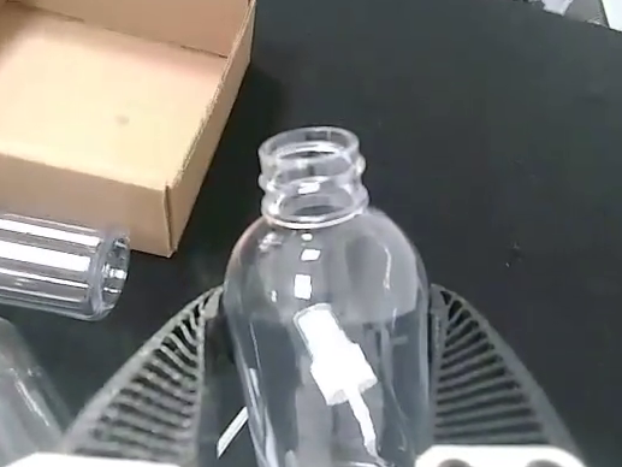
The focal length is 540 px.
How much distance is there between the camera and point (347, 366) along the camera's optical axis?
108 millimetres

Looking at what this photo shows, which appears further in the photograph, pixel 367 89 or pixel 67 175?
pixel 367 89

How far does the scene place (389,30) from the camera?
1.178ft

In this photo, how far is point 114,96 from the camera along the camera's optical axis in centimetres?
29.9

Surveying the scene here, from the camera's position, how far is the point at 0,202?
24.1 centimetres

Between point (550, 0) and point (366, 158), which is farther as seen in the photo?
point (550, 0)

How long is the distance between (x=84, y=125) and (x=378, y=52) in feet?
0.598

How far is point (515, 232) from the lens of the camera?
282 millimetres

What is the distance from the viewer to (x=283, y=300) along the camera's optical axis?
108 mm

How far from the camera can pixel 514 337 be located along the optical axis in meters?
0.249

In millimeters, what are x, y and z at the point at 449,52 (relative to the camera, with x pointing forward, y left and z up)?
(354, -92, 121)

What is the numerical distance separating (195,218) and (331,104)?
0.110m

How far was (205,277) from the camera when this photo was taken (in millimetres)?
246

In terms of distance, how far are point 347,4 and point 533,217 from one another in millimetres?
194

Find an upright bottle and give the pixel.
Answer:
[311, 184]

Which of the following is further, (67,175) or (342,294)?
(67,175)

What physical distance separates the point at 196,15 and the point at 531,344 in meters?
0.248

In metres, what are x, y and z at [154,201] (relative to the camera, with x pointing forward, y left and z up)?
(0.220, 0.063, 0.013)
